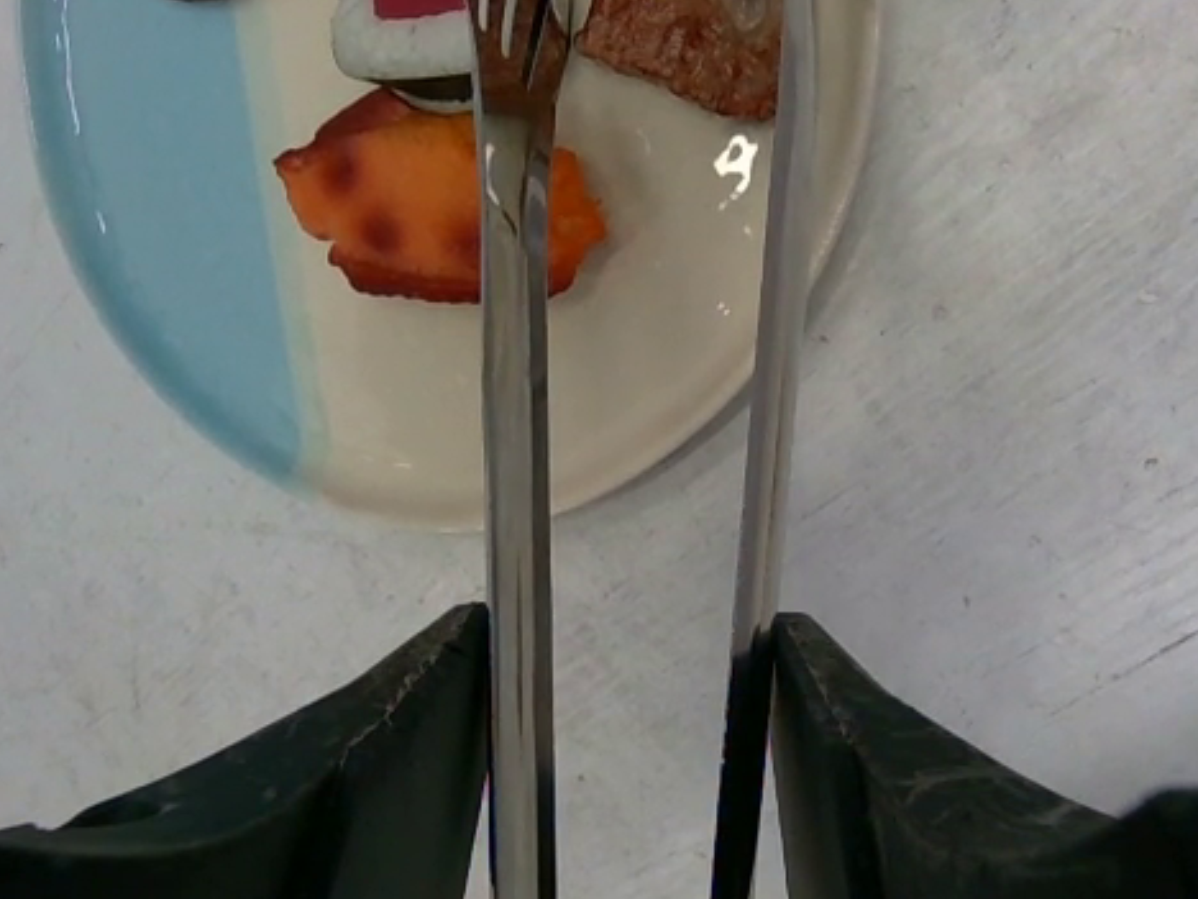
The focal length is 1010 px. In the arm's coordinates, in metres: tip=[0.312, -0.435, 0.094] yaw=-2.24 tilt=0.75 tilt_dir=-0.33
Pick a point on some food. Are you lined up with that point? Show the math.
Food: pixel (382, 188)
Spot straight below the gripper: (753, 532)
Error right in the picture ≈ -0.070 m
Error up in the picture ≈ 0.073 m
Picture right, in the arm's axes = (cos(yaw), sin(yaw)) = (cos(-2.24), sin(-2.24)) = (-0.620, -0.784)
Picture up, in the arm's axes = (-sin(yaw), cos(yaw)) = (0.784, -0.620)
Move = error right × picture right + error up × picture up = -0.070 × (-0.620, -0.784) + 0.073 × (0.784, -0.620) = (0.101, 0.010) m
Goal = tip + move = (0.312, -0.435) + (0.101, 0.010) = (0.413, -0.425) m
Length of the move = √(0.101² + 0.010²) = 0.101 m
Lined up (within 0.02 m)? 0.101 ≥ 0.02, so no
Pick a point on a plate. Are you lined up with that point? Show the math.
Plate: pixel (341, 393)
Spot straight below the gripper: (753, 532)
Error right in the picture ≈ -0.101 m
Error up in the picture ≈ 0.030 m
Picture right, in the arm's axes = (cos(yaw), sin(yaw)) = (cos(-2.24), sin(-2.24)) = (-0.620, -0.784)
Picture up, in the arm's axes = (-sin(yaw), cos(yaw)) = (0.784, -0.620)
Move = error right × picture right + error up × picture up = -0.101 × (-0.620, -0.784) + 0.030 × (0.784, -0.620) = (0.086, 0.061) m
Goal = tip + move = (0.312, -0.435) + (0.086, 0.061) = (0.398, -0.374) m
Length of the move = √(0.086² + 0.061²) = 0.105 m
Lined up (within 0.02 m)? 0.105 ≥ 0.02, so no
